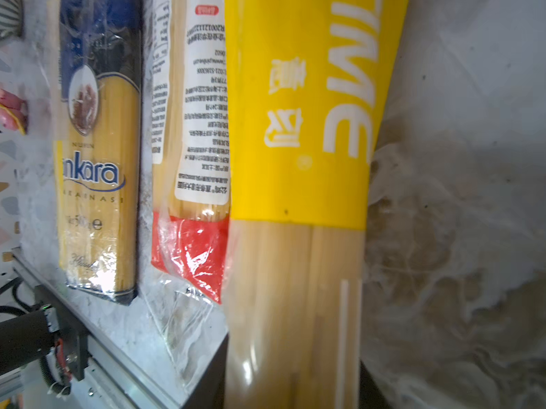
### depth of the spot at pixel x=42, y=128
Approximately 0.381 m.

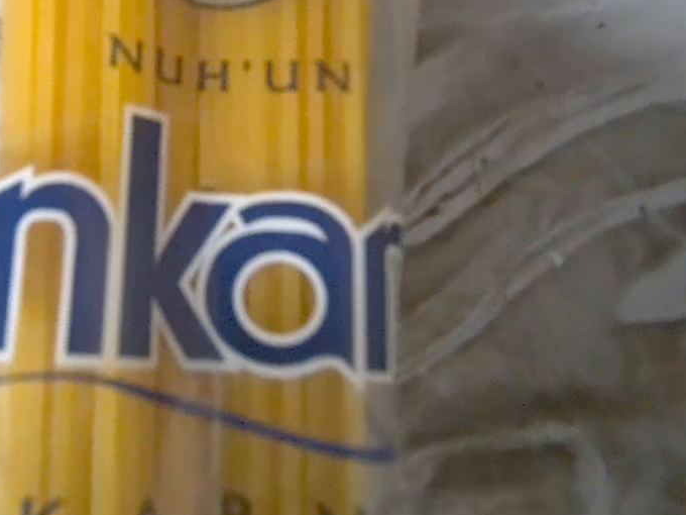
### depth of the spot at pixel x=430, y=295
Approximately 0.140 m.

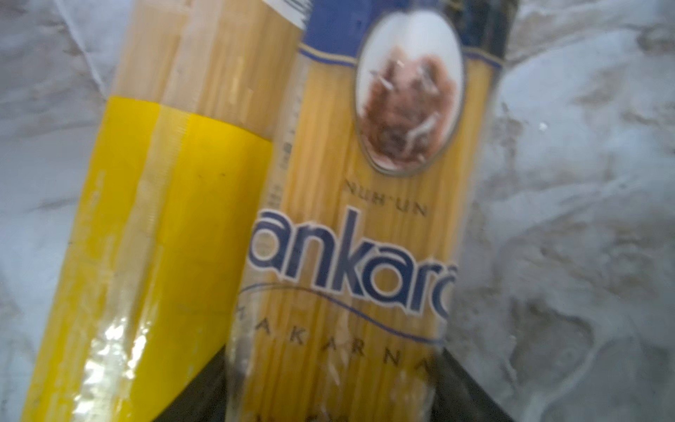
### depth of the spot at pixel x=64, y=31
Approximately 0.125 m.

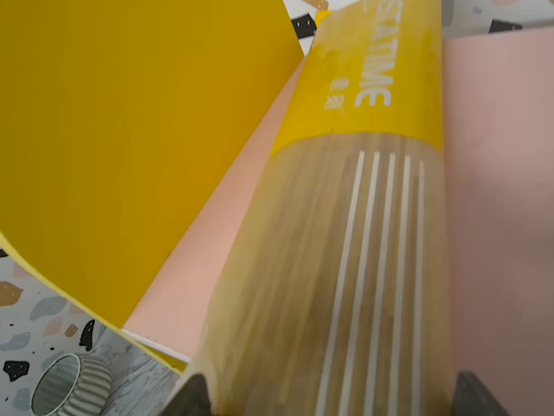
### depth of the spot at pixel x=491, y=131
Approximately 0.157 m.

